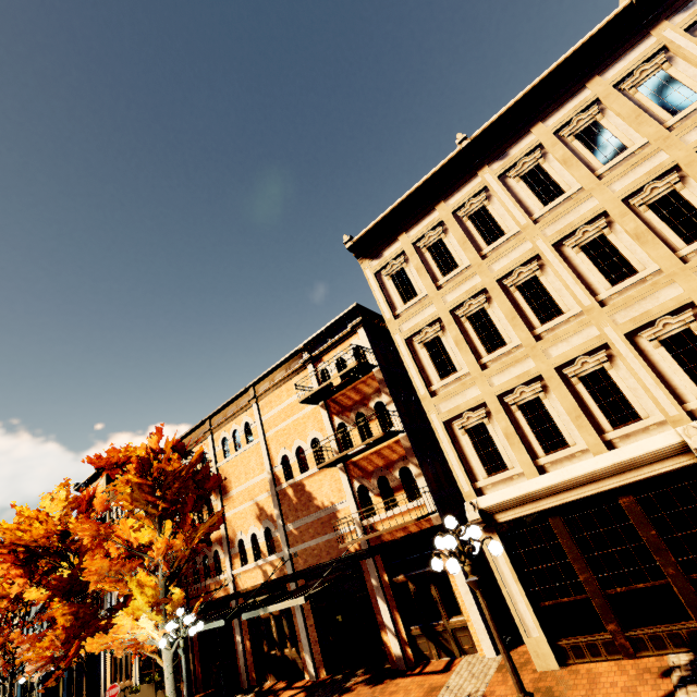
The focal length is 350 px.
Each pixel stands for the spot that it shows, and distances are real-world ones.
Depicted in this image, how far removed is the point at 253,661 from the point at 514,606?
1210 centimetres

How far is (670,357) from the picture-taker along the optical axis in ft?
25.6

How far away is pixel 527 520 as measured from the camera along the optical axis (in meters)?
8.86

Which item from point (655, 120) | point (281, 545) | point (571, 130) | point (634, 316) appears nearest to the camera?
point (634, 316)

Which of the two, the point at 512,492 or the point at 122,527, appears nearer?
the point at 512,492

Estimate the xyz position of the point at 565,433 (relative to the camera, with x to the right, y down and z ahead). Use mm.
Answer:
(5426, 2135, 8703)

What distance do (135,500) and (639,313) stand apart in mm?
16946

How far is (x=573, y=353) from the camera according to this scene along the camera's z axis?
8.79 meters

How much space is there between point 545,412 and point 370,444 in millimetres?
5558

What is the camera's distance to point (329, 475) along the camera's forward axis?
1398 cm

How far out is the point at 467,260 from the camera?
1116cm

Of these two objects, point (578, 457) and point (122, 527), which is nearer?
point (578, 457)

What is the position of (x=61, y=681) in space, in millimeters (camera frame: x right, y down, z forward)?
(-19711, 22853, 23938)

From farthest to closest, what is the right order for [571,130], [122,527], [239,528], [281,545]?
[239,528]
[281,545]
[122,527]
[571,130]

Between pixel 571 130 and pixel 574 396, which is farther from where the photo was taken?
pixel 571 130

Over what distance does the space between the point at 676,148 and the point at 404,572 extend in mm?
14006

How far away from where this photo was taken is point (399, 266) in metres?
12.7

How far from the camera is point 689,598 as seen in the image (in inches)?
273

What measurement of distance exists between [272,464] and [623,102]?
56.9 feet

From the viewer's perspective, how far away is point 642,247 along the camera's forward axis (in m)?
8.42

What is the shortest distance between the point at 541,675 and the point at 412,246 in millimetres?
12042

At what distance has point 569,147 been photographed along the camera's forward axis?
392 inches

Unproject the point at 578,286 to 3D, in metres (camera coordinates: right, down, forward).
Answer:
(5.95, -1.59, 9.00)
